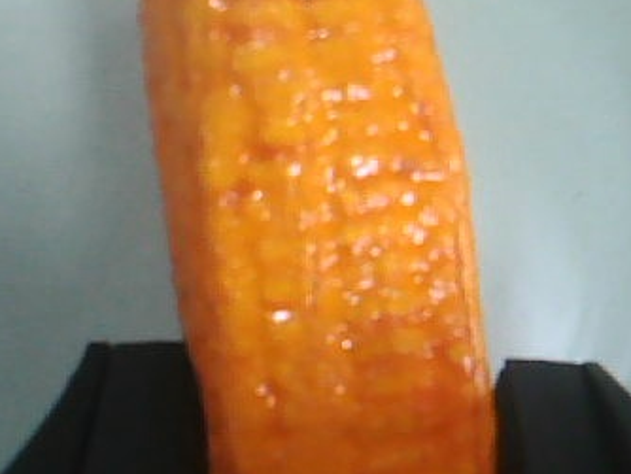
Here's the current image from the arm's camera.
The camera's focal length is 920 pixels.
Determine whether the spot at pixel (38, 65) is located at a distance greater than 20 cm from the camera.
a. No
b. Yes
a.

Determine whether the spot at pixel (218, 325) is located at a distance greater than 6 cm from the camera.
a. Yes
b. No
a.

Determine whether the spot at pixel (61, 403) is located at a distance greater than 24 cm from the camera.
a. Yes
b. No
b.

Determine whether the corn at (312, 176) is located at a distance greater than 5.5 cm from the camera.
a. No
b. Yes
b.

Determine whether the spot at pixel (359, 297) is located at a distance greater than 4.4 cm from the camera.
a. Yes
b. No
a.

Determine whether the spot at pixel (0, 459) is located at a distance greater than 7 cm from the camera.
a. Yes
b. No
a.

